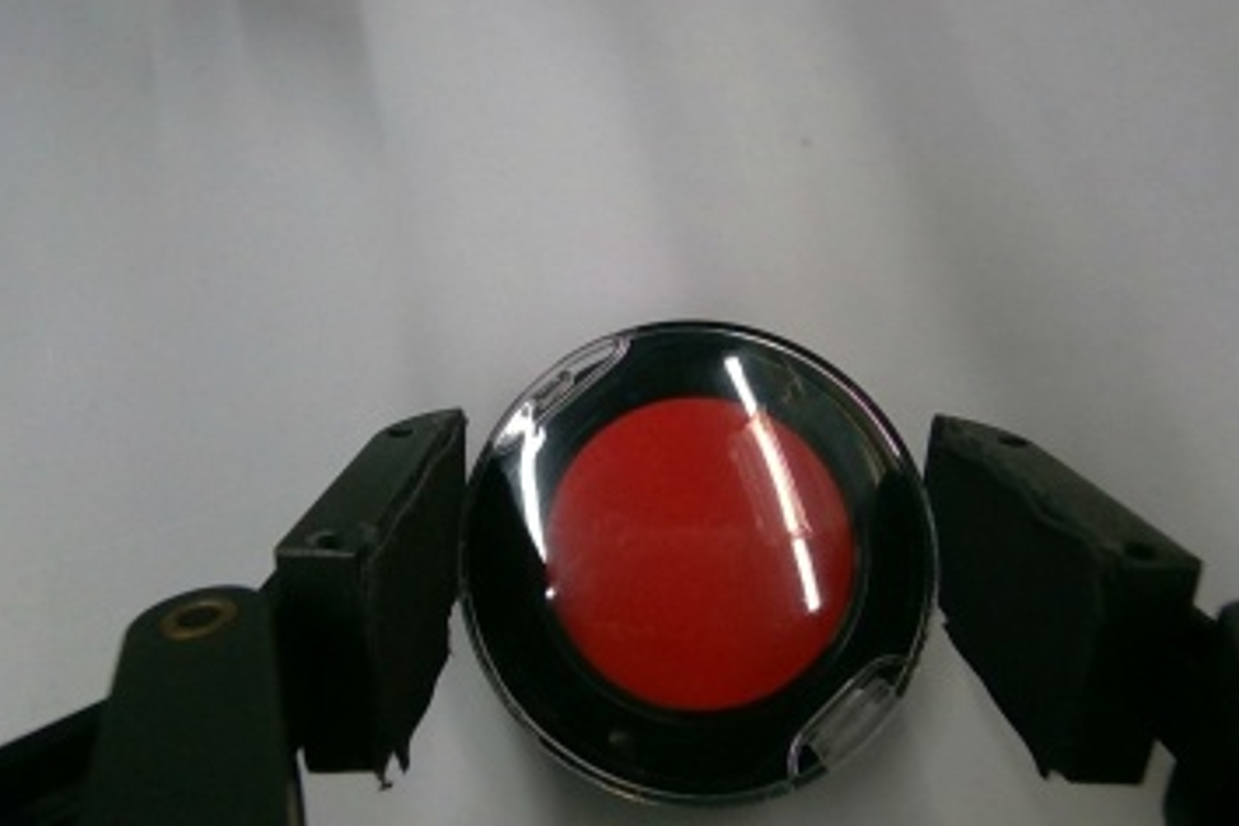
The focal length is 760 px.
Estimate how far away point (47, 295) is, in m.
0.13
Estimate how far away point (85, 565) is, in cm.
11.6
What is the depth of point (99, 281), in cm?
12.9
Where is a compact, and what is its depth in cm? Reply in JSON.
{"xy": [698, 547], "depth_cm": 8.4}
